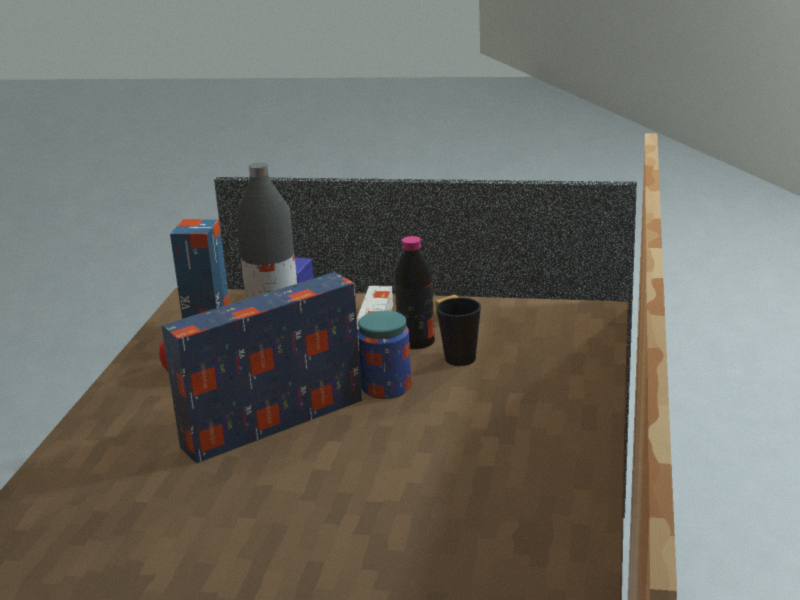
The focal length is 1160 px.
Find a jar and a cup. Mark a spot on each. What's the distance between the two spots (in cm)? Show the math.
Jar: at (384, 354), depth ≈ 174.7 cm
Cup: at (459, 329), depth ≈ 183.4 cm
Gap across the image ≈ 12.2 cm
Depth gap = 183.4 − 174.7 = 8.7 cm
Distance = √(gap across the image² + depth gap²) = √(12.2² + 8.7²) = 15.0 cm
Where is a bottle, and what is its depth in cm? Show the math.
Pixel: (265, 236)
Opposite edges: (238, 232), (290, 226)
Size in the image = √((290 − 238)² + (232 − 226)²) = 52 px
Real size ≈ 8.6 cm
Depth = focal length × real size / size in the image = 1160 × 8.6 / 52 = 191.8 cm
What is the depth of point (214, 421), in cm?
163.9
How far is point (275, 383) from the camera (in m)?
1.679
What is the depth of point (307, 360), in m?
1.699
